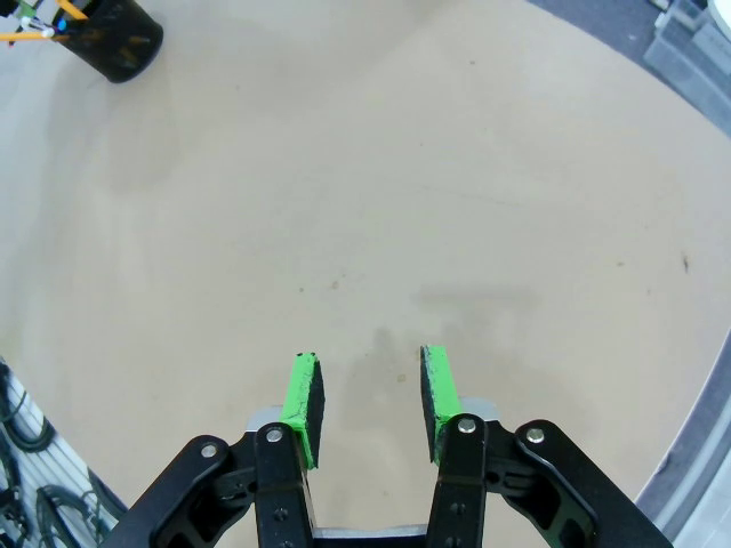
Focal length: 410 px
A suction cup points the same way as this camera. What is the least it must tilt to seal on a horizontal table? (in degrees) 9
